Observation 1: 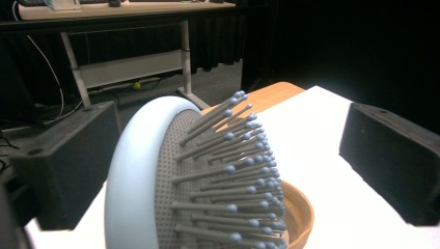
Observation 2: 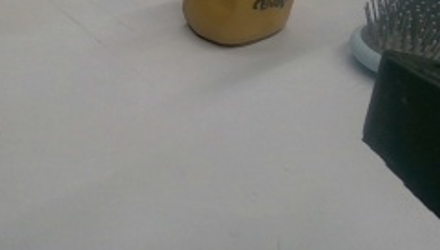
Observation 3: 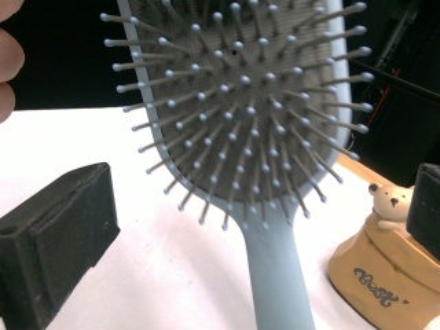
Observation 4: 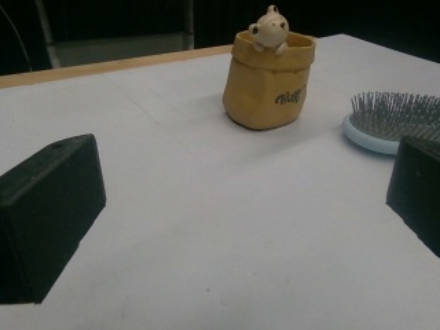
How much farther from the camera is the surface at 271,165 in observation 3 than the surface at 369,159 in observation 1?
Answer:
2.0 cm
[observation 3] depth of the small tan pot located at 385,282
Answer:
About 20.3 cm
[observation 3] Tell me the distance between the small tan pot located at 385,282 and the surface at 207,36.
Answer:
About 20.5 cm
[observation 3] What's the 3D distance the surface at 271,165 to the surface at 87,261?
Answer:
About 6.1 cm
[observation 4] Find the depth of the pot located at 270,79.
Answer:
About 25.8 cm
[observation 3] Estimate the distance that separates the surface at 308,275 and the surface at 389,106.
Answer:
About 173.3 cm
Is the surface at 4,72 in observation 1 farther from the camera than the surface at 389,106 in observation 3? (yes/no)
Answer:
No
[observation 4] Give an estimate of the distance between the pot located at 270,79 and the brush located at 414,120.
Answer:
About 13.8 cm
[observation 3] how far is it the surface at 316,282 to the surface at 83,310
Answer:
About 17.5 cm
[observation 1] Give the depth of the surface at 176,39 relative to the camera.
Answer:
About 167.1 cm
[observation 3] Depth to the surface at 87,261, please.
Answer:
About 7.6 cm
